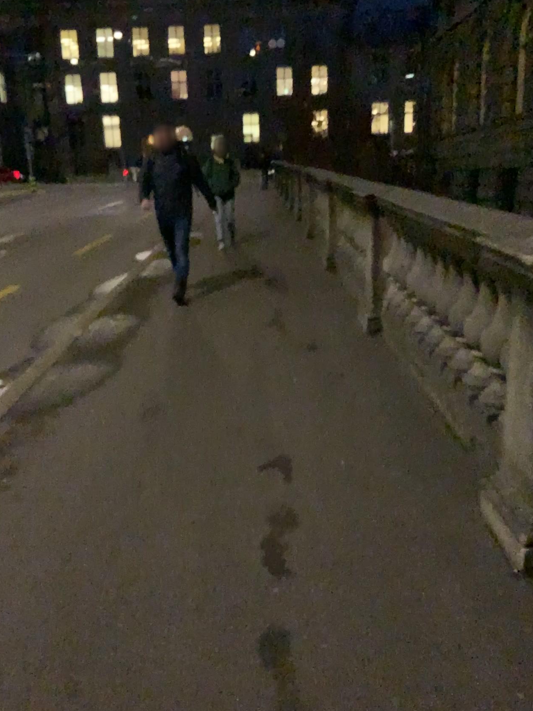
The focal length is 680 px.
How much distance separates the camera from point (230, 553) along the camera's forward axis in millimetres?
2558

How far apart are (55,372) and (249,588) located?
3.10m

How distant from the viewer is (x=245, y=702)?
1837 mm

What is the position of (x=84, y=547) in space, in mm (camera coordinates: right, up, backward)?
(-719, -757, -2665)

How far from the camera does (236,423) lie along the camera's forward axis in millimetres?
3807

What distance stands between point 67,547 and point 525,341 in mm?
1877

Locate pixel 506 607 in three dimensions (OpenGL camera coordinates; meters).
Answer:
(0.75, -0.79, -2.11)

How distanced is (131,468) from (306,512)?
988 mm

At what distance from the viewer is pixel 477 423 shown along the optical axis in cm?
317

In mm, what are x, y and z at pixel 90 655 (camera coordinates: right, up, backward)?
(-540, -919, -2066)

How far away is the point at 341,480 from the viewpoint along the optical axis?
3.05m

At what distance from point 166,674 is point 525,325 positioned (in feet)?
5.21

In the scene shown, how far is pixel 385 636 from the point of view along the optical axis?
2.04 m

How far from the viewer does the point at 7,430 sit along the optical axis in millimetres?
3953

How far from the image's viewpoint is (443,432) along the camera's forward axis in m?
3.39

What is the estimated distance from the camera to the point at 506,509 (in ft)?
7.59

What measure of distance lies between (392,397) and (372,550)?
62.2 inches
